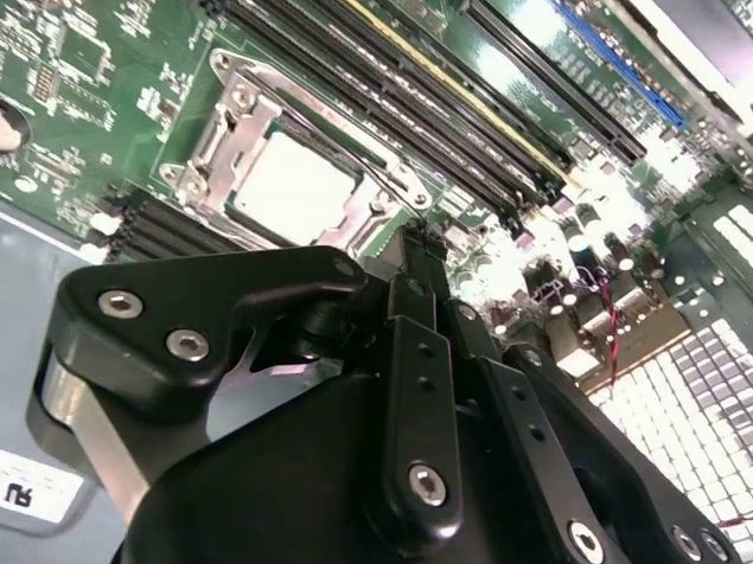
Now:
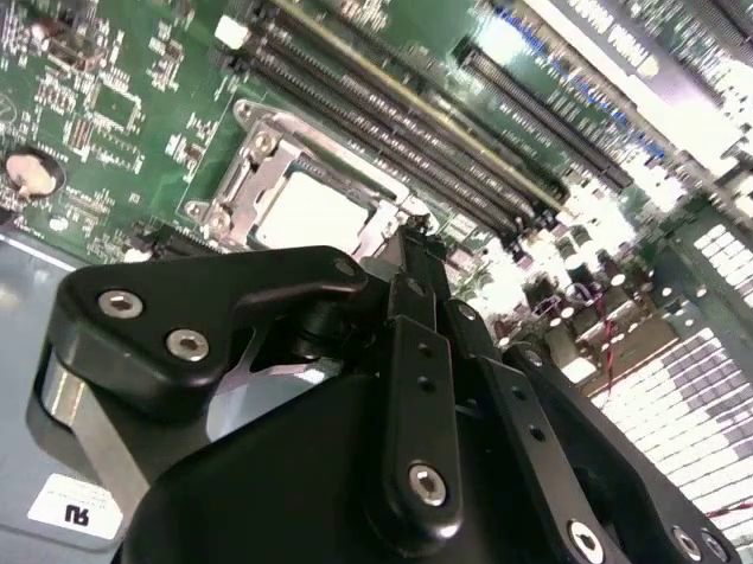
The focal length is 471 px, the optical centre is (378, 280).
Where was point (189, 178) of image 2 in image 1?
[163, 137]
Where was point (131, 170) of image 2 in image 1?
[101, 126]
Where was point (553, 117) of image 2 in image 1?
[560, 78]
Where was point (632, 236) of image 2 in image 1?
[644, 217]
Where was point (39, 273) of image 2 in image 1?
[5, 237]
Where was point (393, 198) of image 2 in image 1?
[382, 165]
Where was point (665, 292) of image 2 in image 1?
[678, 280]
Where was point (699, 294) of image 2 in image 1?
[715, 282]
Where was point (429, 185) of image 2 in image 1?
[422, 152]
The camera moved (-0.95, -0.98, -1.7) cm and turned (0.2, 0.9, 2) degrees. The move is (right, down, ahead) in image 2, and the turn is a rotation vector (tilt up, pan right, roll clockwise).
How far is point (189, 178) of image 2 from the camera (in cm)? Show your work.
Same point in image 1: (163, 137)
Lens distortion: small
With the camera's turn undone = (163, 137) rotated by (-0.2, -0.9, -2) degrees = (149, 146)
Parallax in x = 149 - 189 = -40 px
Pixels from centre = 149 - 378 = -229 px
Depth = (focal length * move right - pixels from centre * move ahead) / parallax = (471 * (-0.95) - (-229) * (-1.7)) / (-40) = (-447.45 - 389.3) / (-40) = -836.75 / (-40) = 20.9 cm
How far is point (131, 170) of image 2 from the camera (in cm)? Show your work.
Same point in image 1: (101, 126)
Lens distortion: small
With the camera's turn undone = (101, 126) rotated by (-0.2, -0.9, -2) degrees = (86, 136)
Parallax in x = 86 - 131 = -45 px
Pixels from centre = 86 - 378 = -292 px
Depth = (focal length * move right - pixels from centre * move ahead) / parallax = (471 * (-0.95) - (-292) * (-1.7)) / (-45) = (-447.45 - 496.4) / (-45) = -943.85 / (-45) = 21.0 cm
